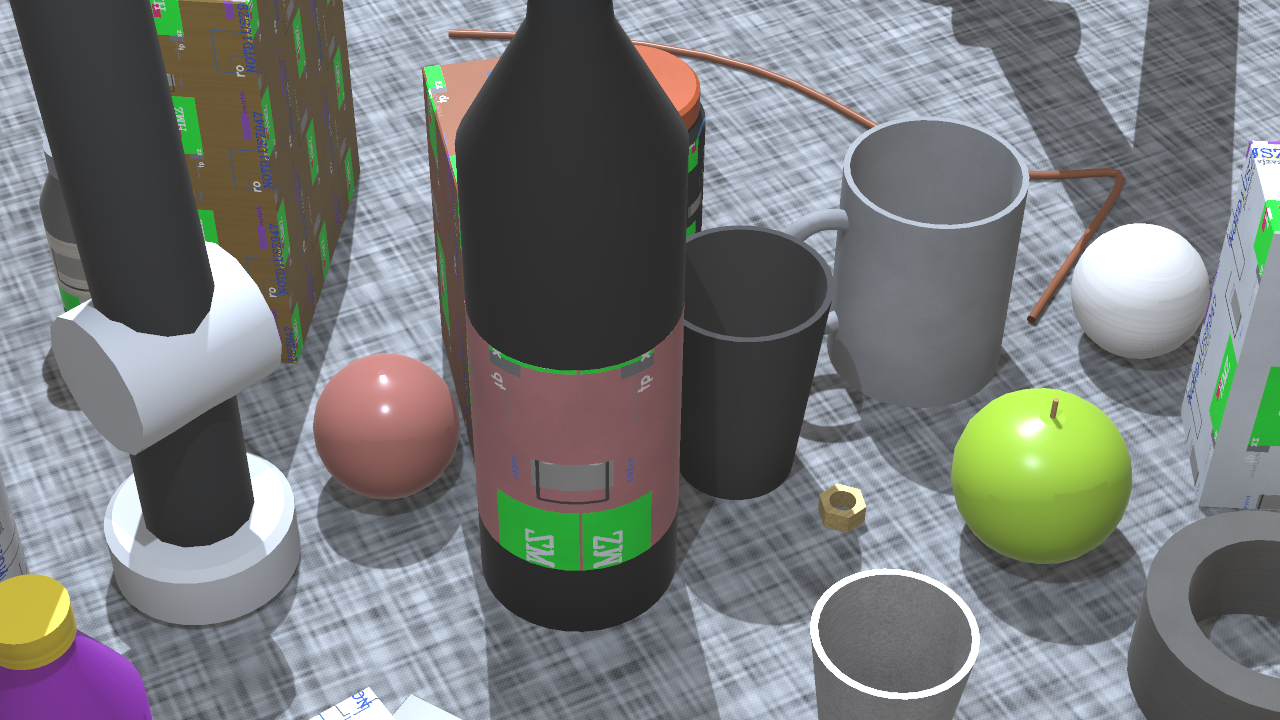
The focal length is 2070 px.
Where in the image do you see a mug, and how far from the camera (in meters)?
(917,275), 0.952 meters

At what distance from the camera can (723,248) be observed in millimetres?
940

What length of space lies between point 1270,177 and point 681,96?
0.926ft

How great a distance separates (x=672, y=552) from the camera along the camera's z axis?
0.91 meters

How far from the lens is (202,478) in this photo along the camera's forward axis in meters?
0.86

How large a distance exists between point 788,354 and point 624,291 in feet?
0.45

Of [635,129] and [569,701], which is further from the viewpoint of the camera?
[569,701]

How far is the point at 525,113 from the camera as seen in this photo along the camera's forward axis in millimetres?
740

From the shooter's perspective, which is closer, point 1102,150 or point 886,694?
point 886,694

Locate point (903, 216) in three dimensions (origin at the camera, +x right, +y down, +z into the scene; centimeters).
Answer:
(13.1, -7.2, 103.3)

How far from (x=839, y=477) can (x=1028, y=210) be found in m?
0.23

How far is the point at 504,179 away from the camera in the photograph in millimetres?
748

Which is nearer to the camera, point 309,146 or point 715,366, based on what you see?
point 715,366

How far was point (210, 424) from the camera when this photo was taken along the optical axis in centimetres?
84.9

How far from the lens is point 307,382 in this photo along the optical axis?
1017 millimetres

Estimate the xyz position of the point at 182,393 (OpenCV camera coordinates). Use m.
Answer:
(-0.181, 0.013, 0.818)

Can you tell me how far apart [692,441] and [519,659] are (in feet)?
0.42

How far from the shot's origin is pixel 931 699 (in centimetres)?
78.0
